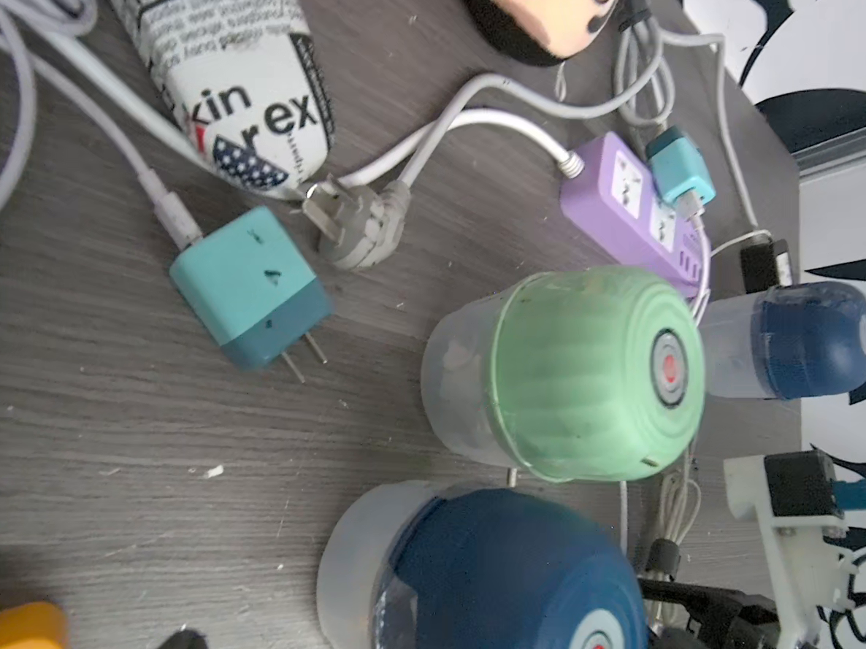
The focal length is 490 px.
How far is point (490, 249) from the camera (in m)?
0.291
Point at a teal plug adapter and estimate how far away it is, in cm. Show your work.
Pixel: (248, 288)
Edges: (213, 337), (309, 267)
Size in the image = sqrt((309 - 213)^2 + (337 - 267)^2) = 119 px
True size: about 4.3 cm
Depth = focal length * true size / size in the image = 490 * 4.3 / 119 = 17.7 cm
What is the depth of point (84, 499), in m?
0.165
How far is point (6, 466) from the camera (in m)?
0.153
